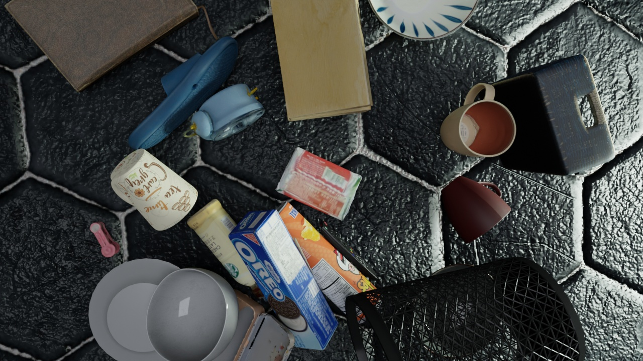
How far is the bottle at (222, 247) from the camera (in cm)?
69.6
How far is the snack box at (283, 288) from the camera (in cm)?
66.9
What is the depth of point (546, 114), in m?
0.630
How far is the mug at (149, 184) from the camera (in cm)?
66.1
